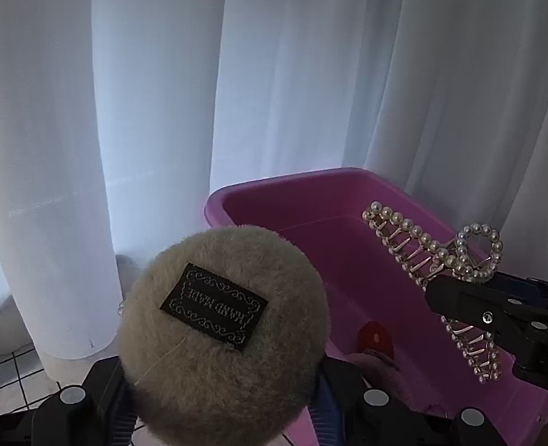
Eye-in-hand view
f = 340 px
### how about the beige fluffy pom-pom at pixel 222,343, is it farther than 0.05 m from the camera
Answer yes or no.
Yes.

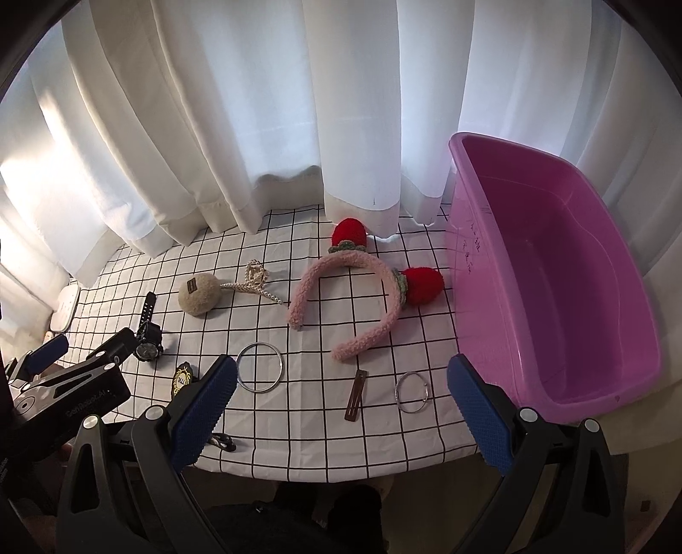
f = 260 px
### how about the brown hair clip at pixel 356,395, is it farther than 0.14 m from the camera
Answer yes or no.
Yes.

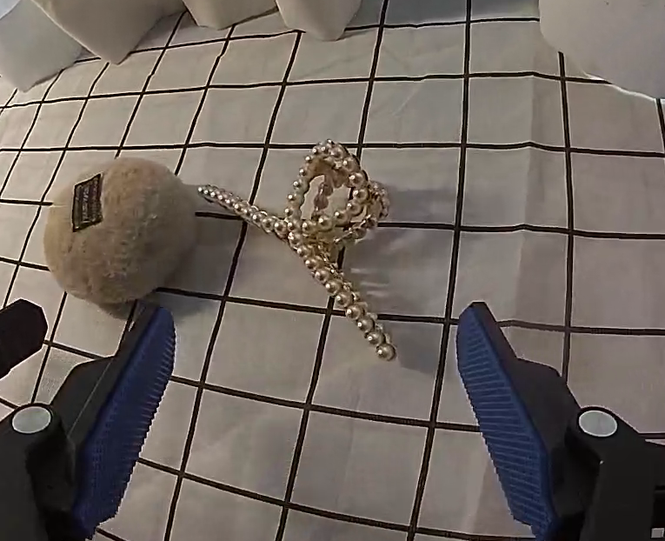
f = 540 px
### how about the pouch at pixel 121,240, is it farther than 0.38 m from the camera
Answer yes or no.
No.

